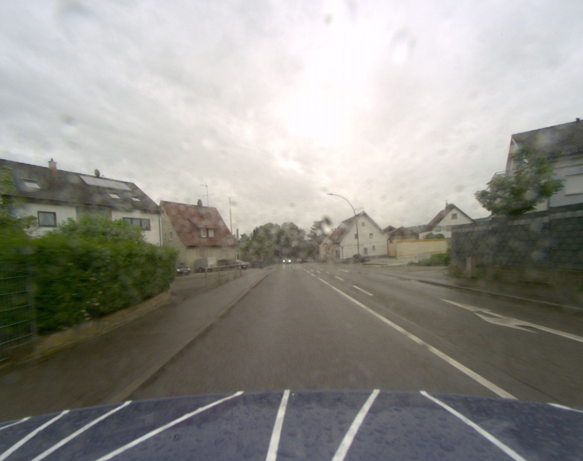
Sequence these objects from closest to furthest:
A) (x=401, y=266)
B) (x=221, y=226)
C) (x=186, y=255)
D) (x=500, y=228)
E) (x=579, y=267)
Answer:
(x=579, y=267) < (x=500, y=228) < (x=401, y=266) < (x=186, y=255) < (x=221, y=226)

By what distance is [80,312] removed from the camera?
420cm

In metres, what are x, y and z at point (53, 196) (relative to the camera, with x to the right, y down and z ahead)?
(-20.14, -2.75, 22.43)

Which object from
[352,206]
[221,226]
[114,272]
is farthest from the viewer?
[221,226]

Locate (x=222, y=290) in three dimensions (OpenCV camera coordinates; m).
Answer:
(-3.28, 2.83, 12.23)

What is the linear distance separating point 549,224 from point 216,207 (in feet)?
131

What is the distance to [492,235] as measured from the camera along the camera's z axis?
11.6 meters

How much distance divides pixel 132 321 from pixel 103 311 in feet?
4.10

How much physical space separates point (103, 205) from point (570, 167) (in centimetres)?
3659

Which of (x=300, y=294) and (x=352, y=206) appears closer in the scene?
(x=300, y=294)

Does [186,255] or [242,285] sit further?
[186,255]

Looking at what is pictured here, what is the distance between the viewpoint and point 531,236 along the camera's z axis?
31.9 ft

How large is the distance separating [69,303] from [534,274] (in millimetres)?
13279

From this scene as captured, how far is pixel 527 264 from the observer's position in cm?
981

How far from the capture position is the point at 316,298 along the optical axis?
10.0 m

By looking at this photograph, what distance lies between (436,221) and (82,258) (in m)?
68.2

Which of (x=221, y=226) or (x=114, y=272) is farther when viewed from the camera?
(x=221, y=226)

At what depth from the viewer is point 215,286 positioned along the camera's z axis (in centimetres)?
1433

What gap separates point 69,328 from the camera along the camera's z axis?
13.3 feet

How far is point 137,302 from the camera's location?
5.85 metres

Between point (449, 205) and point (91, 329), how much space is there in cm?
6683

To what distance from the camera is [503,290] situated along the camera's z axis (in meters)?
9.94

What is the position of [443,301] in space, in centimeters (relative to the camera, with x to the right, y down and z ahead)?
(521, 244, 894)
